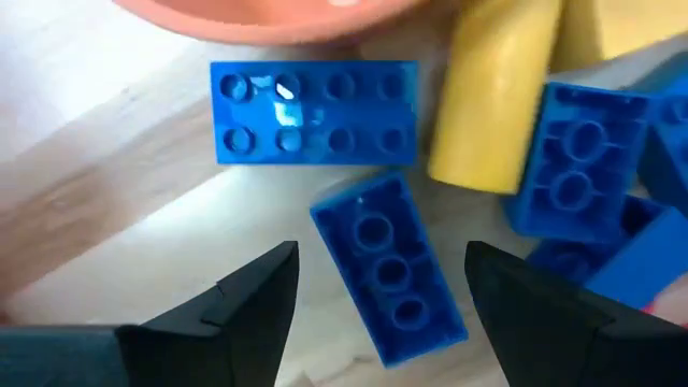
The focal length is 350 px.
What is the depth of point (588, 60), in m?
0.099
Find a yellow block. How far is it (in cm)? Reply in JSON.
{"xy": [489, 108], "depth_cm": 9.7}
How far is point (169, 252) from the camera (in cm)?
13.6
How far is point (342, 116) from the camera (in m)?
0.104
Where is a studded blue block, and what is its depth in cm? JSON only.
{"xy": [312, 113], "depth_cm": 10.4}
